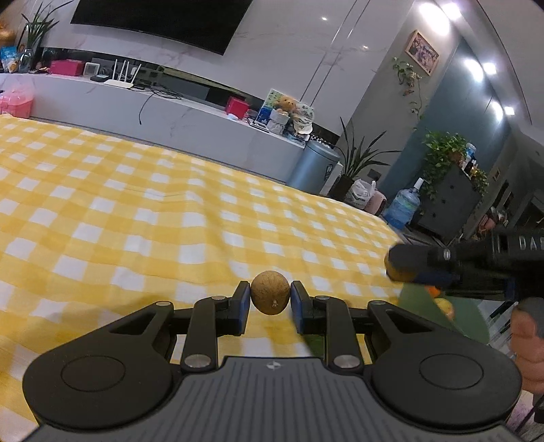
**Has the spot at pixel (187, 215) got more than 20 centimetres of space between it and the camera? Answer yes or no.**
Yes

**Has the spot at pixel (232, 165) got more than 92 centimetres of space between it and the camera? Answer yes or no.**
Yes

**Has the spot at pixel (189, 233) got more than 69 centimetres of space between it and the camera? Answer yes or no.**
No

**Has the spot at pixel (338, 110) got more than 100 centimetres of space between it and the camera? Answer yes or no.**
Yes

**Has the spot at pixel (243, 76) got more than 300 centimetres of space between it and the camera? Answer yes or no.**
No

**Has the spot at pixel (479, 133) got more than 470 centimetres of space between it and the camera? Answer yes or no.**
No

